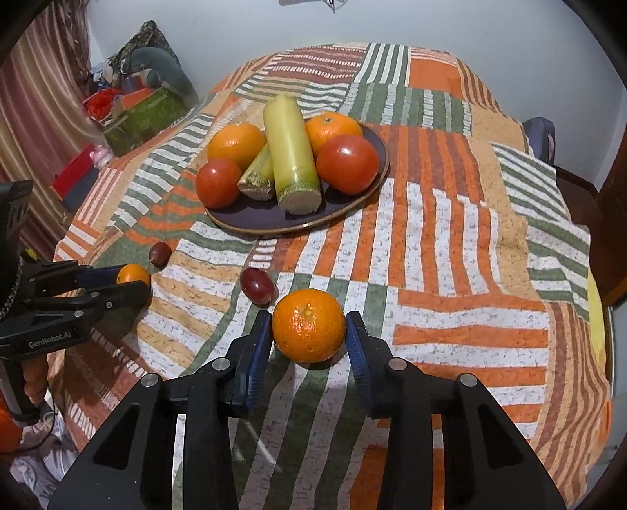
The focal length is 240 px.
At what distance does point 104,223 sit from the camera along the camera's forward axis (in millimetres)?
283

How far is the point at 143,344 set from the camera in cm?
13.8

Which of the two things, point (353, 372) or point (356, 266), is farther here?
point (356, 266)

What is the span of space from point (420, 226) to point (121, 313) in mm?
257

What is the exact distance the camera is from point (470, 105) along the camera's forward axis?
0.907 ft

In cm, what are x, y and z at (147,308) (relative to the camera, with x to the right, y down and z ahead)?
(-12.6, 3.8, 16.0)

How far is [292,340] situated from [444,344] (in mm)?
82

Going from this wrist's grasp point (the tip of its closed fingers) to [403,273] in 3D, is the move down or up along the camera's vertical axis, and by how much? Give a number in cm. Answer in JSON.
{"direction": "up", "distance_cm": 2.8}

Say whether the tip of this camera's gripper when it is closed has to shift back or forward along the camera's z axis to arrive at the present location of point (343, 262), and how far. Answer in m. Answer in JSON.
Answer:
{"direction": "forward", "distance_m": 0.029}

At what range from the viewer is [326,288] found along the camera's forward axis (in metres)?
0.146

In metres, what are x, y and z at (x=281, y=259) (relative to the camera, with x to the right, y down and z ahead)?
(-0.017, 0.000, 0.168)

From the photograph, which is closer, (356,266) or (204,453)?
(204,453)

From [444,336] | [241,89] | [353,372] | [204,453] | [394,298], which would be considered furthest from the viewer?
[241,89]

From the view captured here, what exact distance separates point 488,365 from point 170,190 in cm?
37.2

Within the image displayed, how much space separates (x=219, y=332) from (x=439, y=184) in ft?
0.689

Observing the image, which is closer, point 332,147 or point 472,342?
point 472,342

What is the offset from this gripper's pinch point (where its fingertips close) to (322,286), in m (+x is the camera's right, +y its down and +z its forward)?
(0.009, -0.021, 0.018)

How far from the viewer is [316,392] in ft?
0.357

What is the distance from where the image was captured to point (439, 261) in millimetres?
152

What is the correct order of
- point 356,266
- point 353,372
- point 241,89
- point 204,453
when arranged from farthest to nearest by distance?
point 241,89 → point 356,266 → point 353,372 → point 204,453

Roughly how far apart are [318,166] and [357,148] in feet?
0.111

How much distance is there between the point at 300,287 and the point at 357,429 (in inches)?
3.54

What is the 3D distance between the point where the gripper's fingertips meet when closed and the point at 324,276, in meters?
0.036

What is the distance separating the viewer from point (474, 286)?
5.12 inches

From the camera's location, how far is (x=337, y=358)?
0.120 meters

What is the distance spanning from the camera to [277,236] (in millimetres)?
183

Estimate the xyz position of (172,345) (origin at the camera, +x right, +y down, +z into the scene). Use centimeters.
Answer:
(-8.5, 5.5, 13.1)
